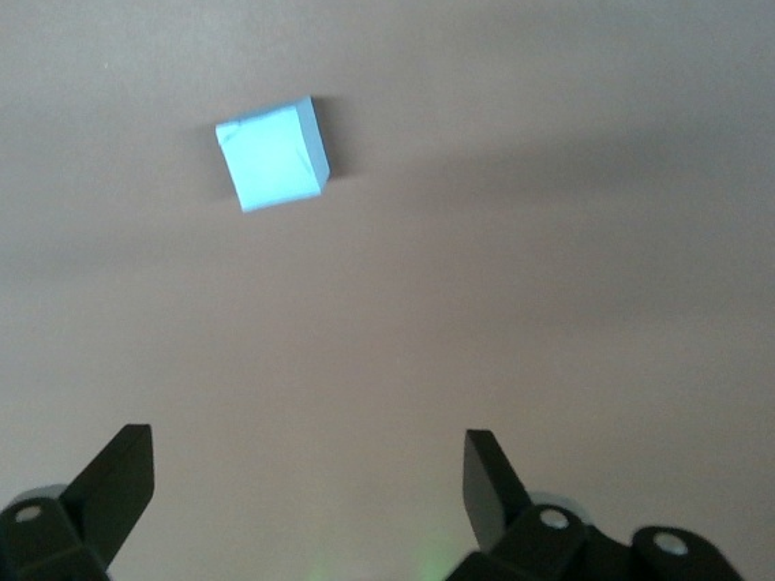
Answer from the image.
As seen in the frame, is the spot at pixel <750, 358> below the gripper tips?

No.

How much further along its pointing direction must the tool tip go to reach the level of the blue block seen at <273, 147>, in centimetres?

20.7 centimetres.

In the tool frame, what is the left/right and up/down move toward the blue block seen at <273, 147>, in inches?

Left: 1.5 inches / up: 4.7 inches.

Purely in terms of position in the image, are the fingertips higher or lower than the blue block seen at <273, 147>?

Lower.

